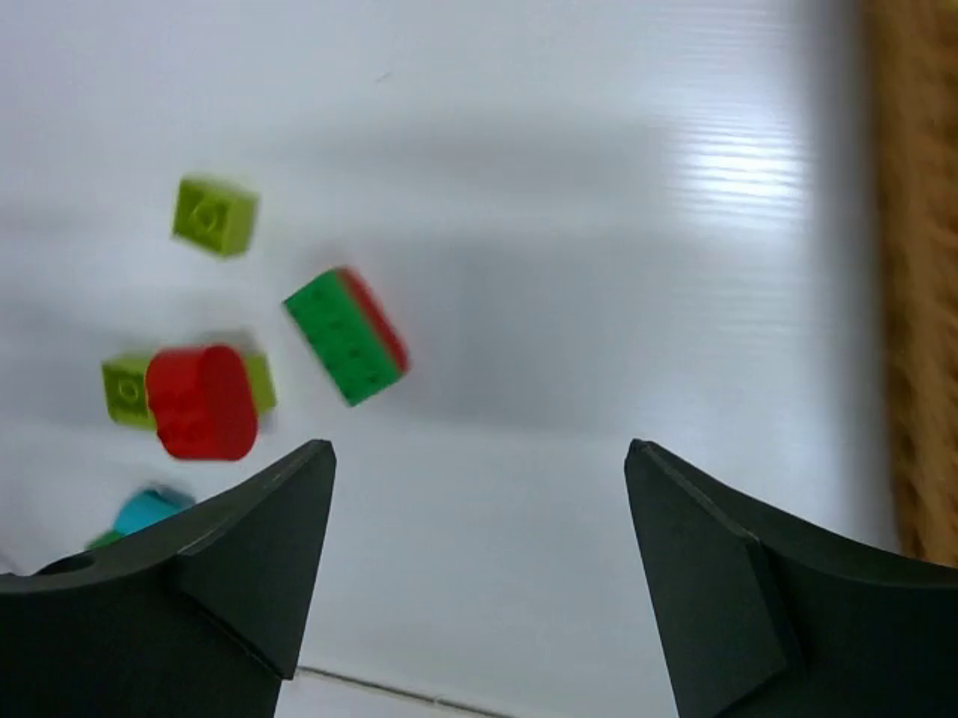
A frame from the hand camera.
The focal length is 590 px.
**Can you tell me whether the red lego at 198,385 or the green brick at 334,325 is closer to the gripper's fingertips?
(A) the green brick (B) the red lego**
A

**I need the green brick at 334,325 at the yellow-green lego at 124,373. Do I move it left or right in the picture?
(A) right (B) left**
B

